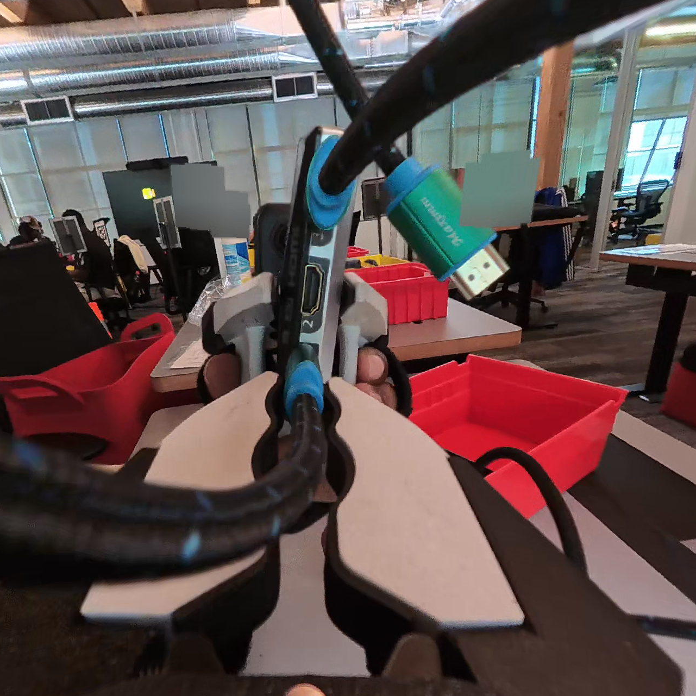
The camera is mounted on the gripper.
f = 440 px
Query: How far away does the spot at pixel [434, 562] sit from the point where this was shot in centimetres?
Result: approximately 6.9cm
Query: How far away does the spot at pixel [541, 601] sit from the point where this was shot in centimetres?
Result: approximately 6.5cm
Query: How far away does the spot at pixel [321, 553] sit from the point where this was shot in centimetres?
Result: approximately 42.5cm
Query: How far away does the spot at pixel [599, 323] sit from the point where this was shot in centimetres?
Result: approximately 375.9cm
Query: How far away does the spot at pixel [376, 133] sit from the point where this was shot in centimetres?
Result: approximately 8.1cm
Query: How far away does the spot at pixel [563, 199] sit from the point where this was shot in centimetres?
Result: approximately 378.3cm
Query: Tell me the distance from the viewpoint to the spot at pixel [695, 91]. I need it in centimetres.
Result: approximately 455.3cm
